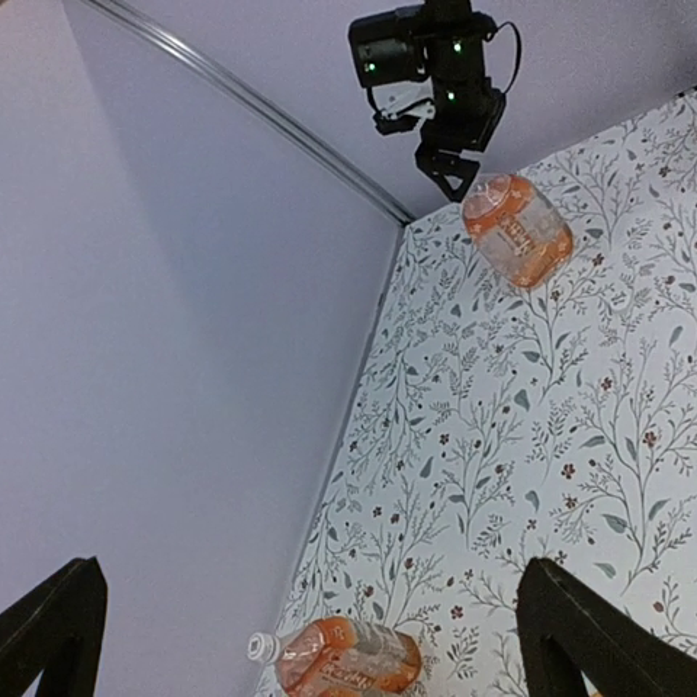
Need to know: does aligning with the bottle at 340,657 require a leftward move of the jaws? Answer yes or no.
No.

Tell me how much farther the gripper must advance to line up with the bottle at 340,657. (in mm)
187 mm.

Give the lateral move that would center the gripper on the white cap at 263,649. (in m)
0.045 m left.

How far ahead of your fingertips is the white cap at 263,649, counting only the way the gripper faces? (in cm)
18.0 cm.

